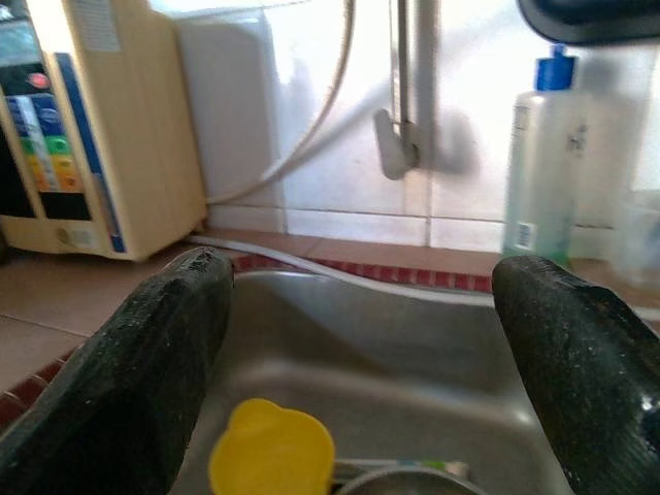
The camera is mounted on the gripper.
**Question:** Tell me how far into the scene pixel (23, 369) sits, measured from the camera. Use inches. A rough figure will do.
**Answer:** 13 in.

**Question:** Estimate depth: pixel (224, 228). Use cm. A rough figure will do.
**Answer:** 59 cm, roughly.

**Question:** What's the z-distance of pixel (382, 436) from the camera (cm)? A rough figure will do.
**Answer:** Looks like 42 cm.

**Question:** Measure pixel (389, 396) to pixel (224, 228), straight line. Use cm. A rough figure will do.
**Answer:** Estimated: 32 cm.

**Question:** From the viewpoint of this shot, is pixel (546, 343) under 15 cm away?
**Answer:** yep

